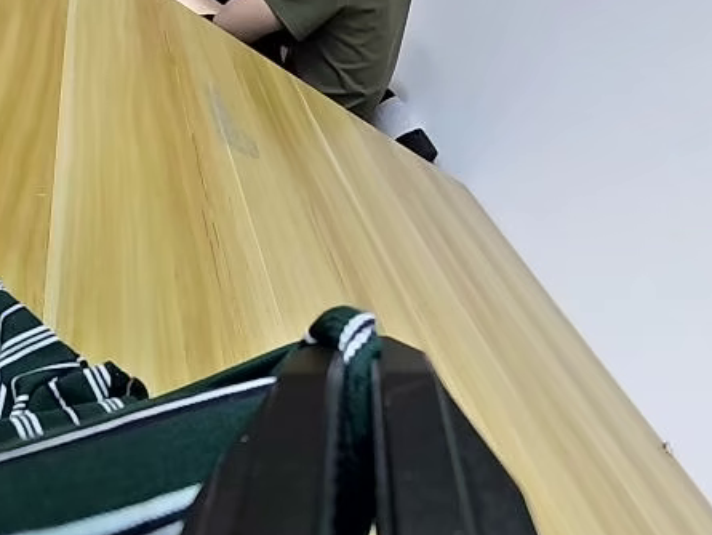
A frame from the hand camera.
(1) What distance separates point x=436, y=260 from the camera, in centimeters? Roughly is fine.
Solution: about 67 cm
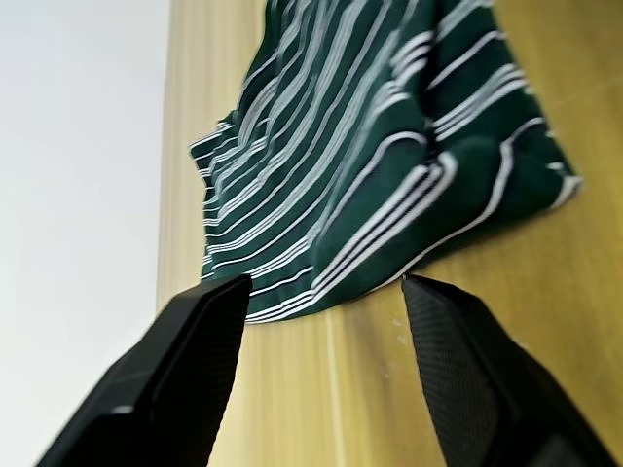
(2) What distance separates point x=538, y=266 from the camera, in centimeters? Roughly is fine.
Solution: about 9 cm
